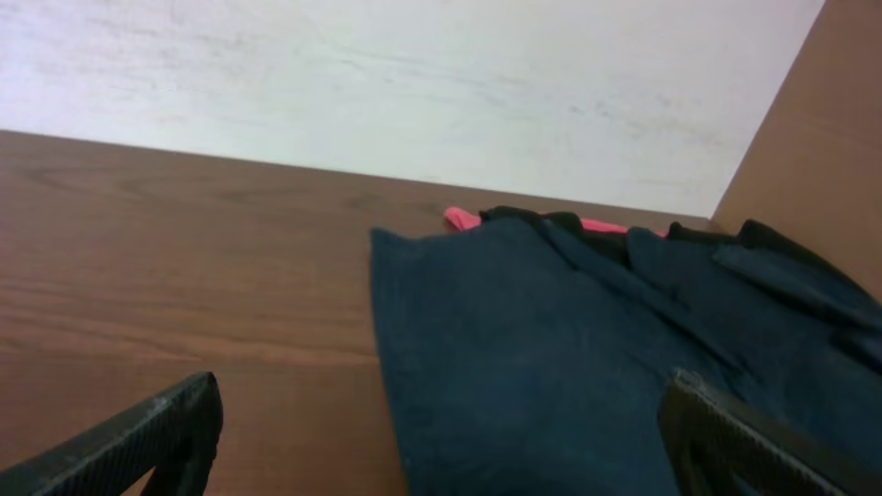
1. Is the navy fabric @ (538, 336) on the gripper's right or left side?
right
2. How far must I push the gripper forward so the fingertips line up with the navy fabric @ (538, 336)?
0.223 meters
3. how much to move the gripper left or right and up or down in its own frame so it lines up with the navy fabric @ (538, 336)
right: 0.079 meters / down: 0.143 meters
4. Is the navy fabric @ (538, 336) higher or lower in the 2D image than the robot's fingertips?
higher
